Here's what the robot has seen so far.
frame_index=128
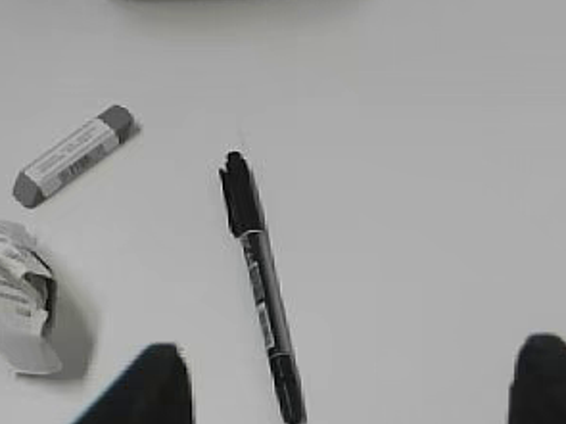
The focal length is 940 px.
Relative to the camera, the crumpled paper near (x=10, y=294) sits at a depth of 39 centimetres.
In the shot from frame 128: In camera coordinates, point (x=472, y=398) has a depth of 36 centimetres.
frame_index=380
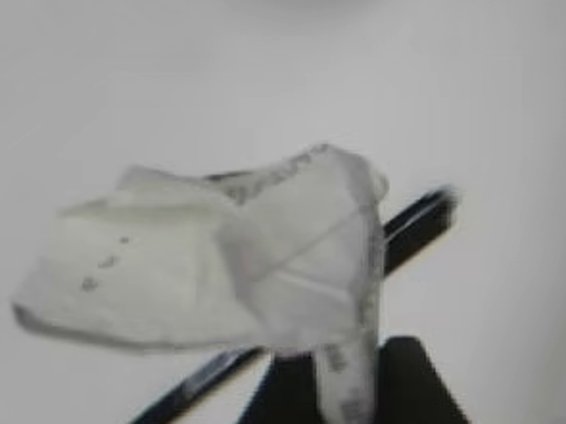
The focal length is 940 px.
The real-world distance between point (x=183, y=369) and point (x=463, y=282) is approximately 10 centimetres.
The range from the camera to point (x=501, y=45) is 30 centimetres.
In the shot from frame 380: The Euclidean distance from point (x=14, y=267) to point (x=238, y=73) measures 11 centimetres.
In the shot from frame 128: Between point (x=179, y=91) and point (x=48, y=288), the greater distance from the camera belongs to point (x=179, y=91).
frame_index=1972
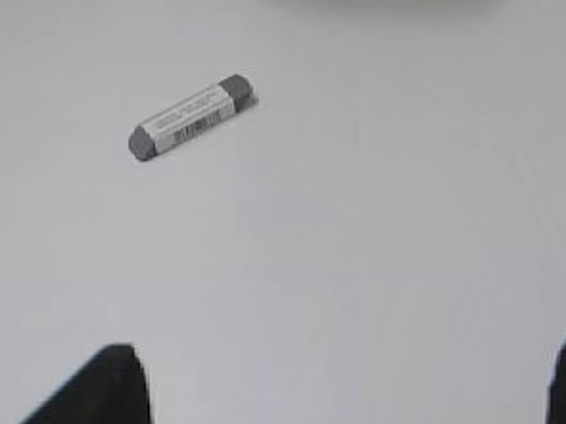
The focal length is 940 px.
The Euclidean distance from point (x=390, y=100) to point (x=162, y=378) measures 18 centimetres.
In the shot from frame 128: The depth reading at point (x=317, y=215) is 43 centimetres.
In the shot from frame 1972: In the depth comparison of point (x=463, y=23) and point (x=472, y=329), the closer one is point (x=472, y=329).
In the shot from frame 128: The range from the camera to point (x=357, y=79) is 48 centimetres.
